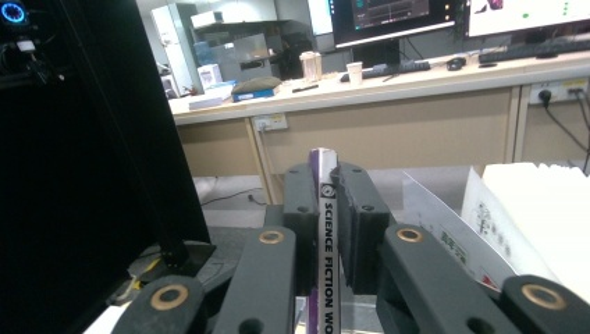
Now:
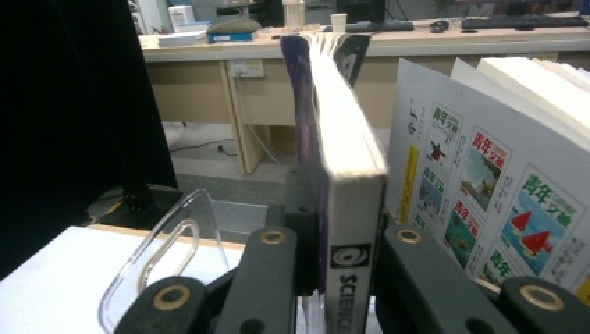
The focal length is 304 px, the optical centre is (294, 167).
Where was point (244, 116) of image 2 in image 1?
[270, 166]
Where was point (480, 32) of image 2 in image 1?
[500, 65]
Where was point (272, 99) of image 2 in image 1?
[296, 148]
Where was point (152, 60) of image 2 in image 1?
[183, 123]
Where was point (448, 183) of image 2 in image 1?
hidden
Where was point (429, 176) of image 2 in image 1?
hidden
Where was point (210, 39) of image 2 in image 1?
[235, 98]
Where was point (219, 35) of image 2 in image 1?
[243, 94]
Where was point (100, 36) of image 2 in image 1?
[138, 109]
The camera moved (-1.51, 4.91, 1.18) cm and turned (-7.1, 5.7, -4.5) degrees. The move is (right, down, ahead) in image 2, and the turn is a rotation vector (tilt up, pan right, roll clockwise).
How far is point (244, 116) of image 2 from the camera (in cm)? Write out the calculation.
In image 1: (270, 166)
Lens distortion: small
Corrected for the turn = (270, 166) rotated by (7.1, -5.7, 4.5) degrees = (241, 125)
Disparity in y = 125 - 116 = 9 px, too small to triangulate
Depth ≈ 163.2 cm
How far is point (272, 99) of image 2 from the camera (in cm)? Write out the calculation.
In image 1: (296, 148)
Lens distortion: small
Corrected for the turn = (296, 148) rotated by (7.1, -5.7, 4.5) degrees = (268, 109)
Disparity in y = 109 - 99 = 10 px
Pixels from centre = 109 - 167 = -58 px
Depth = (focal length · move down - pixels from centre · move ahead) / disparity = (304 · 4.91 - (-58) · 1.18) / 10 = (1492.64 - (-68.44)) / 10 = 1561.08 / 10 = 156.1 cm
